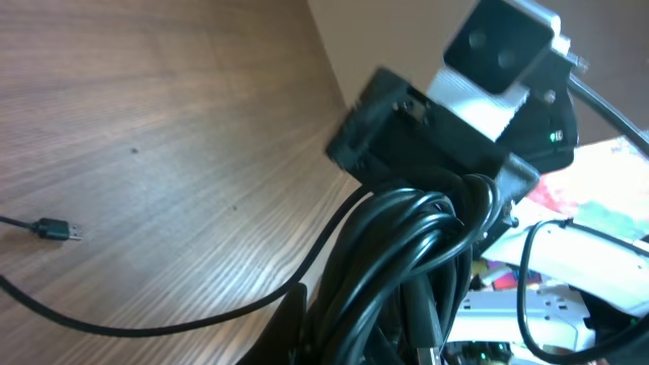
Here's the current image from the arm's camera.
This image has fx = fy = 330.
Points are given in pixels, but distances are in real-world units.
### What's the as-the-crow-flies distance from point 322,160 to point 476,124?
~50.7 centimetres

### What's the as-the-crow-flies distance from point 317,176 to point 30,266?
~47.0 centimetres

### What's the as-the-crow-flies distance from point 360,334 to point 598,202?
~265.6 centimetres

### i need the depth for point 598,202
~207.2 centimetres

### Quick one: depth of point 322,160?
~69.2 centimetres

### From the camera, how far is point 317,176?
~65.1 centimetres

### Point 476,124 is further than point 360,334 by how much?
~13.0 centimetres

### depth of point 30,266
~22.7 centimetres

